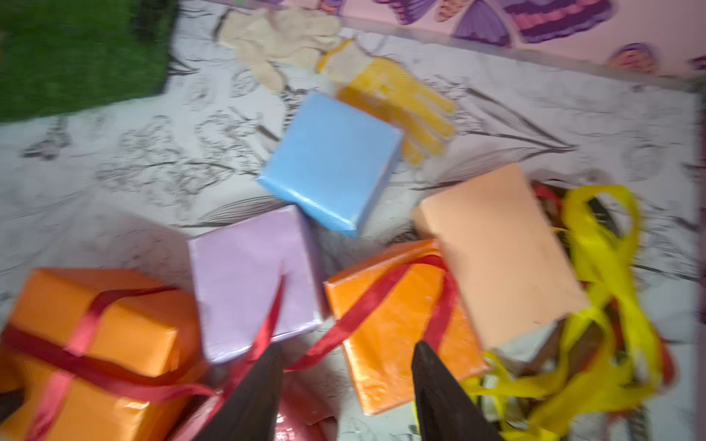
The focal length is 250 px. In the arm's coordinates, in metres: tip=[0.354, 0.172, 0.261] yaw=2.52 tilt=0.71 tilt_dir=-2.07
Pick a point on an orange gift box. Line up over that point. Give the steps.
Orange gift box: at (378, 348)
Where the gripper would land: (364, 309)
Error right in the image ≈ 0.014 m
Error up in the image ≈ -0.035 m
Image right, in the arm's axes = (cos(yaw), sin(yaw)) = (cos(2.52), sin(2.52)) = (-0.813, 0.582)
Image up, in the arm's axes = (-sin(yaw), cos(yaw)) = (-0.582, -0.813)
Move = error right * image right + error up * image up = 0.014 * (-0.813, 0.582) + (-0.035) * (-0.582, -0.813) = (0.009, 0.037) m
Target = tip + move = (0.354, 0.172) + (0.009, 0.037) = (0.363, 0.209) m
Distance to move = sqrt(0.009^2 + 0.037^2) = 0.038 m
Lined up to begin with (within 0.02 m)? 0.038 >= 0.02, so no
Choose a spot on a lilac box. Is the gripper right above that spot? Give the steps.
Lilac box: at (241, 256)
Where the gripper would land: (364, 309)
Error right in the image ≈ -0.139 m
Error up in the image ≈ 0.051 m
Image right, in the arm's axes = (cos(yaw), sin(yaw)) = (cos(2.52), sin(2.52)) = (-0.813, 0.582)
Image up, in the arm's axes = (-sin(yaw), cos(yaw)) = (-0.582, -0.813)
Move = error right * image right + error up * image up = -0.139 * (-0.813, 0.582) + 0.051 * (-0.582, -0.813) = (0.083, -0.122) m
Target = tip + move = (0.354, 0.172) + (0.083, -0.122) = (0.437, 0.050) m
Distance to move = sqrt(0.083^2 + (-0.122)^2) = 0.148 m
Lined up (within 0.02 m)? 0.148 >= 0.02, so no
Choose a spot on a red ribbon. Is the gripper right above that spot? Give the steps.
Red ribbon: at (123, 383)
Where the gripper would land: (364, 309)
Error right in the image ≈ -0.221 m
Error up in the image ≈ -0.061 m
Image right, in the arm's axes = (cos(yaw), sin(yaw)) = (cos(2.52), sin(2.52)) = (-0.813, 0.582)
Image up, in the arm's axes = (-sin(yaw), cos(yaw)) = (-0.582, -0.813)
Move = error right * image right + error up * image up = -0.221 * (-0.813, 0.582) + (-0.061) * (-0.582, -0.813) = (0.215, -0.079) m
Target = tip + move = (0.354, 0.172) + (0.215, -0.079) = (0.569, 0.093) m
Distance to move = sqrt(0.215^2 + (-0.079)^2) = 0.229 m
Lined up (within 0.02 m)? 0.229 >= 0.02, so no
